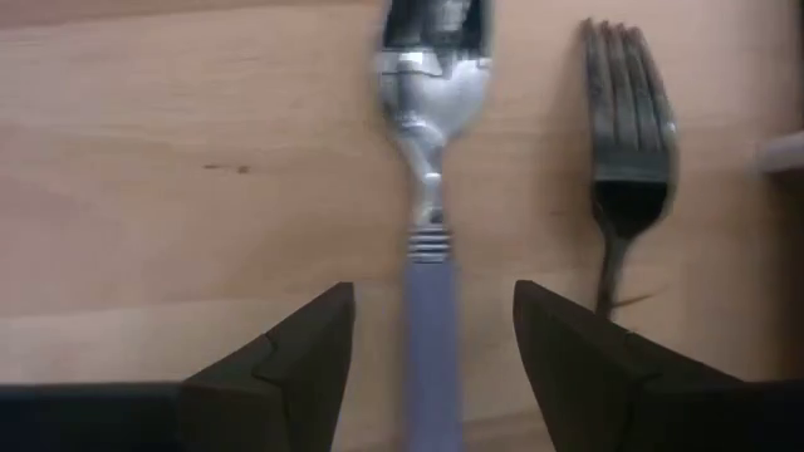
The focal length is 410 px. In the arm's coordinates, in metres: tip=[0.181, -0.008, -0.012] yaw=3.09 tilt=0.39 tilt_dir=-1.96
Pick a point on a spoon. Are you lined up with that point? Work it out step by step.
Spoon: pixel (426, 237)
Where the gripper would land: (438, 297)
Error right in the image ≈ -0.003 m
Error up in the image ≈ 0.016 m
Image right, in the arm's axes = (cos(yaw), sin(yaw)) = (cos(3.09), sin(3.09)) = (-0.999, 0.052)
Image up, in the arm's axes = (-sin(yaw), cos(yaw)) = (-0.052, -0.999)
Move = error right * image right + error up * image up = -0.003 * (-0.999, 0.052) + 0.016 * (-0.052, -0.999) = (0.002, -0.016) m
New position = tip + move = (0.181, -0.008) + (0.002, -0.016) = (0.183, -0.024) m
Distance to move = sqrt(0.002^2 + (-0.016)^2) = 0.016 m
Lined up (within 0.02 m)? 0.016 < 0.02, so yes
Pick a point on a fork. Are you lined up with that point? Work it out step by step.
Fork: pixel (624, 163)
Where the gripper would land: (438, 297)
Error right in the image ≈ 0.047 m
Error up in the image ≈ 0.034 m
Image right, in the arm's axes = (cos(yaw), sin(yaw)) = (cos(3.09), sin(3.09)) = (-0.999, 0.052)
Image up, in the arm's axes = (-sin(yaw), cos(yaw)) = (-0.052, -0.999)
Move = error right * image right + error up * image up = 0.047 * (-0.999, 0.052) + 0.034 * (-0.052, -0.999) = (-0.049, -0.032) m
New position = tip + move = (0.181, -0.008) + (-0.049, -0.032) = (0.132, -0.040) m
Distance to move = sqrt((-0.049)^2 + (-0.032)^2) = 0.059 m
Lined up (within 0.02 m)? 0.059 >= 0.02, so no
